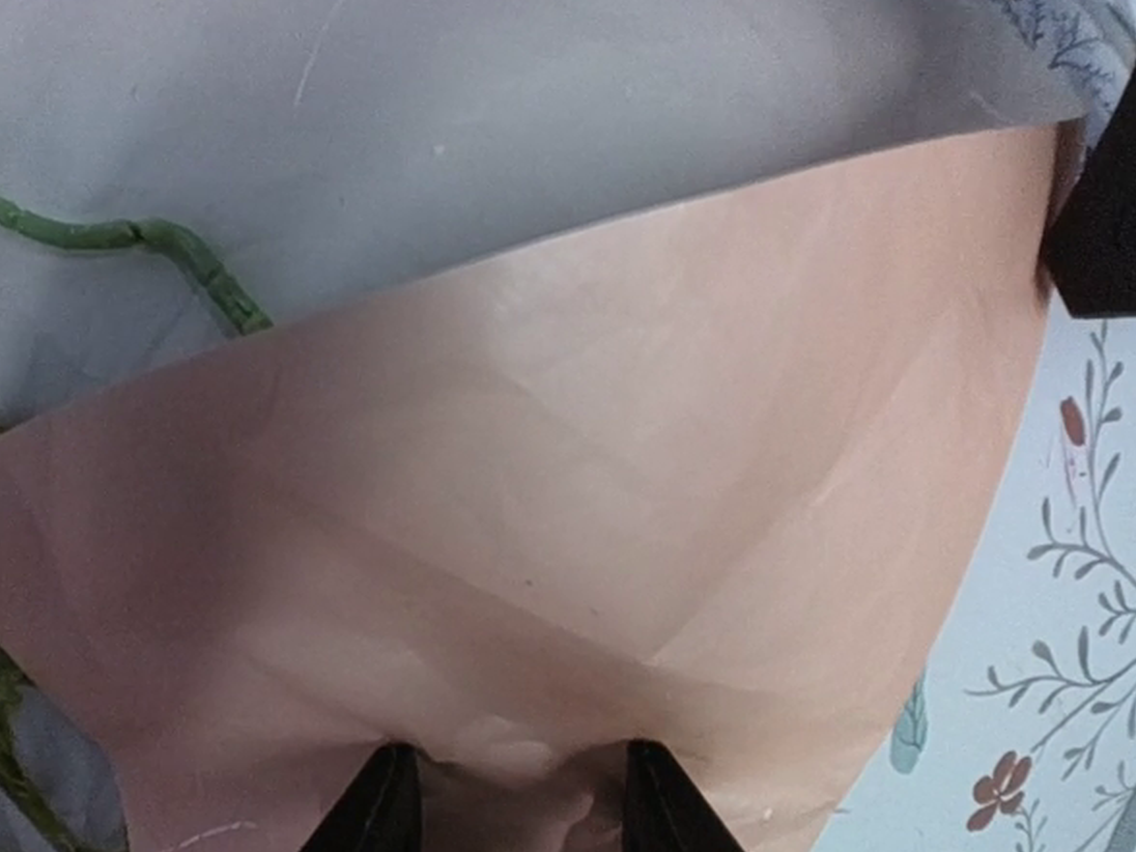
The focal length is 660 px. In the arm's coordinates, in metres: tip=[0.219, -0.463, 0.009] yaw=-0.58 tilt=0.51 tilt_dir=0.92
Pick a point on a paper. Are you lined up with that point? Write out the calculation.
Paper: pixel (648, 474)
Going straight down, the gripper lands at: (522, 774)
Error right in the picture ~ 0.019 m
Error up in the picture ~ 0.047 m
Picture right, in the arm's axes = (cos(yaw), sin(yaw)) = (cos(-0.58), sin(-0.58)) = (0.836, -0.548)
Picture up, in the arm's axes = (-sin(yaw), cos(yaw)) = (0.548, 0.836)
Move = error right * picture right + error up * picture up = 0.019 * (0.836, -0.548) + 0.047 * (0.548, 0.836) = (0.042, 0.029) m
Goal = tip + move = (0.219, -0.463) + (0.042, 0.029) = (0.261, -0.434) m
Distance to move = sqrt(0.042**2 + 0.029**2) = 0.051 m
Lined up (within 0.02 m)? 0.051 >= 0.02, so no
